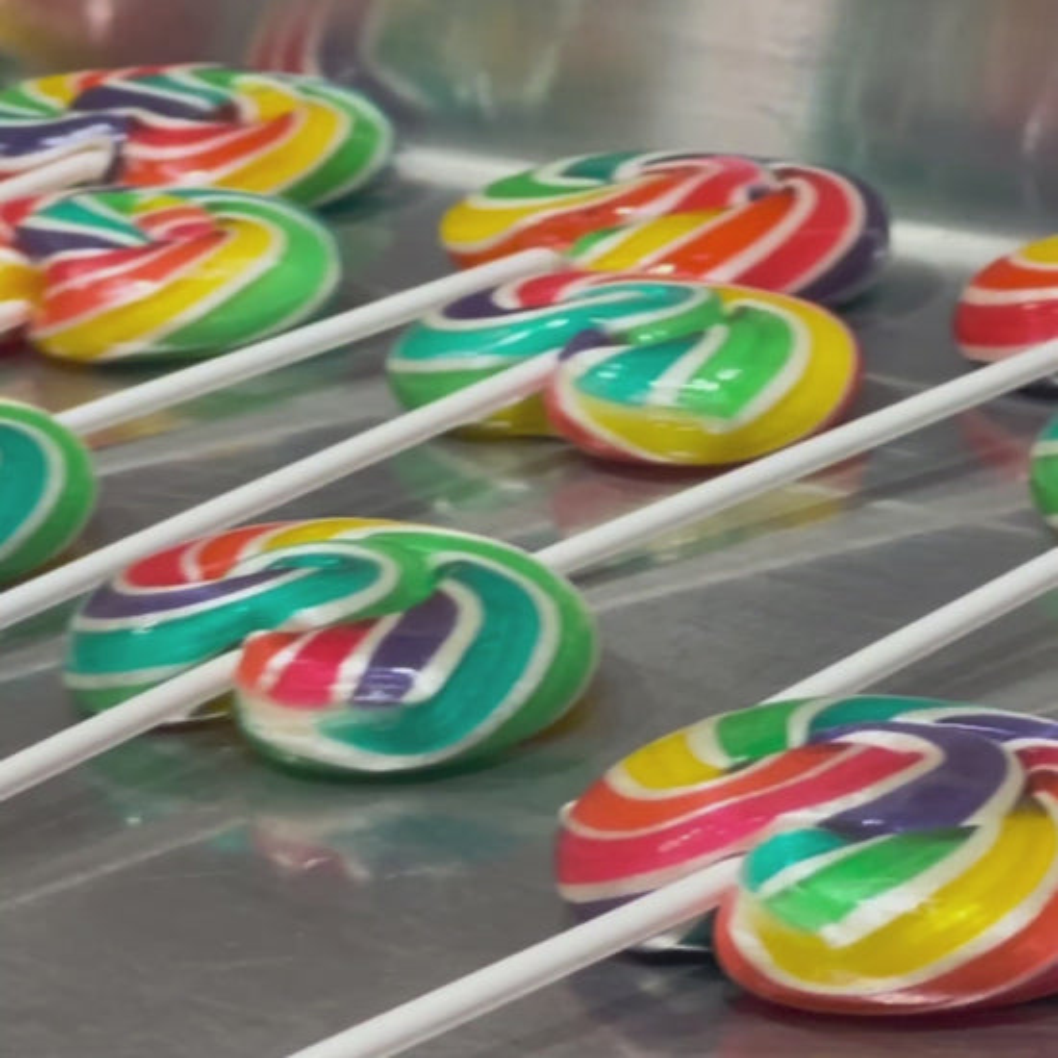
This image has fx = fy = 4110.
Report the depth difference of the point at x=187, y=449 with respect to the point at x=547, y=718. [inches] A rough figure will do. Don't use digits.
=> Four inches.
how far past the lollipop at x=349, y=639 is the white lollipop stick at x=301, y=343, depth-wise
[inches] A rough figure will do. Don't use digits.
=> Five inches.
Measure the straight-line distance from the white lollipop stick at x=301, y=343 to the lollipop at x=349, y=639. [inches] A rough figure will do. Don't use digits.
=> Five inches.
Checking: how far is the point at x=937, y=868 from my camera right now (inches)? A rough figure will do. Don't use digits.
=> Seventeen inches.
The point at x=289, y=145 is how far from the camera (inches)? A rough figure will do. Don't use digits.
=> Twenty-seven inches.
